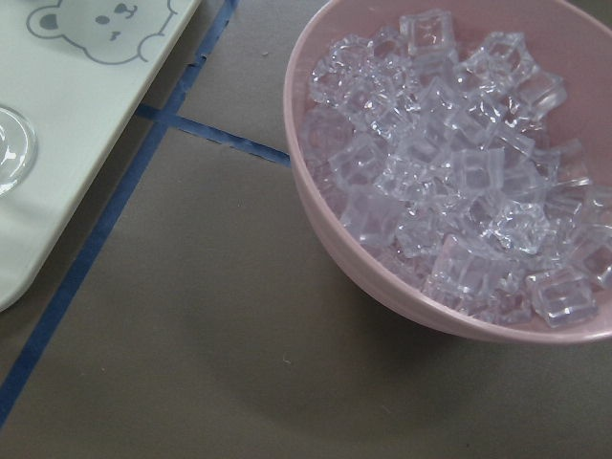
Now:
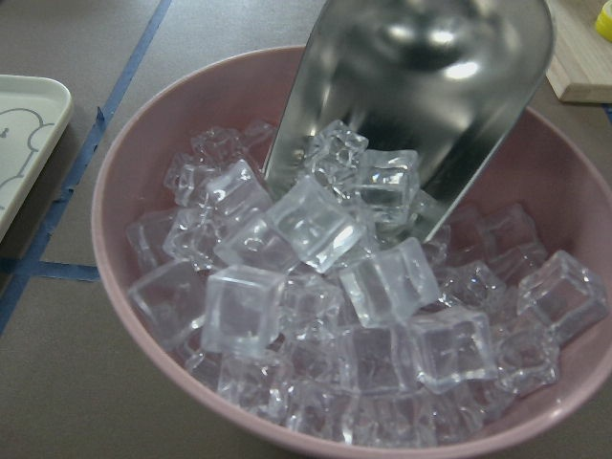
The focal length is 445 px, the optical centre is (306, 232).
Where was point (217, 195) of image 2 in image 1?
moved
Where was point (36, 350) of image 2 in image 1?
[174, 188]
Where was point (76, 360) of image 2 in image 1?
[205, 204]
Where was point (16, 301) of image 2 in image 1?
[157, 145]
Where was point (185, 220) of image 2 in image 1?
moved
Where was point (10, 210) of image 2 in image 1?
[156, 65]
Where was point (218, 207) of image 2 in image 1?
moved
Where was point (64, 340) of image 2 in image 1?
[196, 186]
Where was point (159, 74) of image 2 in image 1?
out of view
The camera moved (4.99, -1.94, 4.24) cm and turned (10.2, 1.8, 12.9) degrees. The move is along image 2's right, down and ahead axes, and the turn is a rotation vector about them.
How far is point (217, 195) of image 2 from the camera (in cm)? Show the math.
Same point in image 1: it moved, so can't triangulate
Estimated depth: about 19.6 cm
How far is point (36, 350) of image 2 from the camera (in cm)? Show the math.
Same point in image 1: (174, 188)
Lens distortion: small
Without the rotation = (174, 188) rotated by (-10.2, -1.8, -12.9) degrees = (160, 299)
Disparity in x = 160 - 36 = 124 px
Pixels from centre = 160 - 306 = -146 px
Depth = (focal length * move right - pixels from centre * move ahead) / disparity = (445 * 4.99 - (-146) * 4.24) / 124 = (2220.55 - (-619.04)) / 124 = 2839.59 / 124 = 22.9 cm
